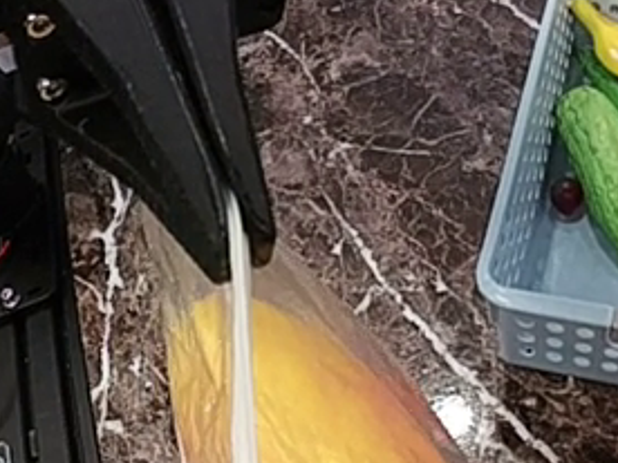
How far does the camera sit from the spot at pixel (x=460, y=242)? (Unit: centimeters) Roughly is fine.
45 centimetres.
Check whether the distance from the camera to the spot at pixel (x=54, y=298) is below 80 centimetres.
Yes.
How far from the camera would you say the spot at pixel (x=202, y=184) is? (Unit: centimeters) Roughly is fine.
13 centimetres.
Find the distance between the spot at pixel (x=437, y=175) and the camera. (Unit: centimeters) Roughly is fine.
49 centimetres.
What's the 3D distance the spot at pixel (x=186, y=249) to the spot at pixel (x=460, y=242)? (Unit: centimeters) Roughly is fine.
34 centimetres.
